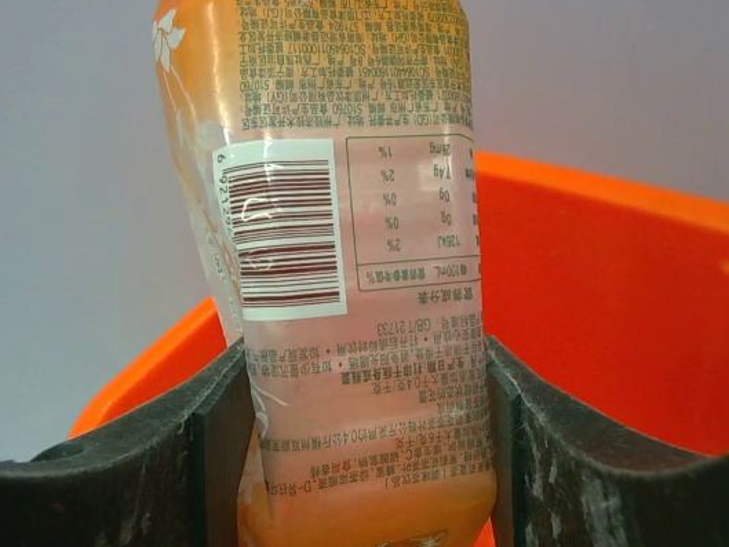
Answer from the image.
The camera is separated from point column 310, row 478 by 10.9 cm.
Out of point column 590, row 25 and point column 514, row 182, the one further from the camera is point column 590, row 25.
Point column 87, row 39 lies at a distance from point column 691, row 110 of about 45.7 cm.
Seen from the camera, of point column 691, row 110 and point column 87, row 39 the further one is point column 691, row 110.
